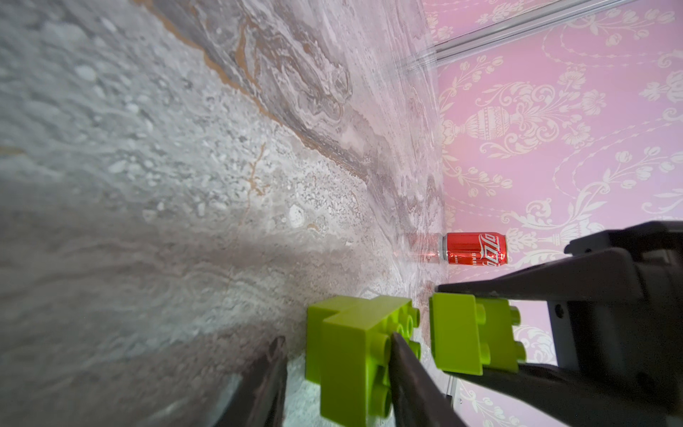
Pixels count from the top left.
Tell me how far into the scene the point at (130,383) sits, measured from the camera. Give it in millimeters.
57 mm

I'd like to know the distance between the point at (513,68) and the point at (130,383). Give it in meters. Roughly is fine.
0.81 m

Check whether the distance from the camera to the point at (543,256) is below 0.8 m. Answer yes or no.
yes

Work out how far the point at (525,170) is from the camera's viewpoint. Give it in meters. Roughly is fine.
0.58 m

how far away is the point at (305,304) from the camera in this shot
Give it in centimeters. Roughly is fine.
12 cm

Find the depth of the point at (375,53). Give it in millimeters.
221 mm

